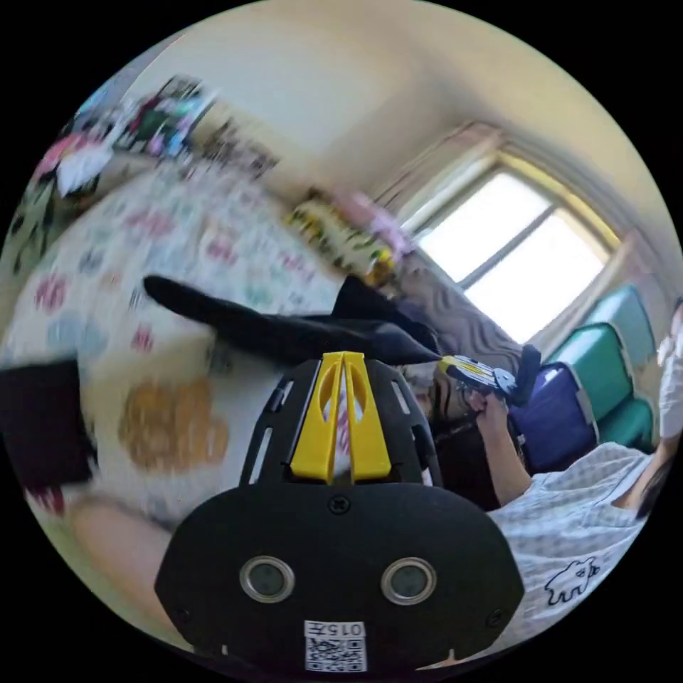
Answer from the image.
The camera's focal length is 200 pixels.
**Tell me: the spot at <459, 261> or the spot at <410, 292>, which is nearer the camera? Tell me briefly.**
The spot at <410, 292> is the nearer one.

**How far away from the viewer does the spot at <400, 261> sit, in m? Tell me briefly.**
1.76m.

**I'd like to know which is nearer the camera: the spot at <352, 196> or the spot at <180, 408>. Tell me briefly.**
The spot at <180, 408> is nearer the lens.

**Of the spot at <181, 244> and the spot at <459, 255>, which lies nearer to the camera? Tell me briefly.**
The spot at <181, 244>.

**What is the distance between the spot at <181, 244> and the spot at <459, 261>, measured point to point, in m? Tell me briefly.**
My estimate is 2.37m.

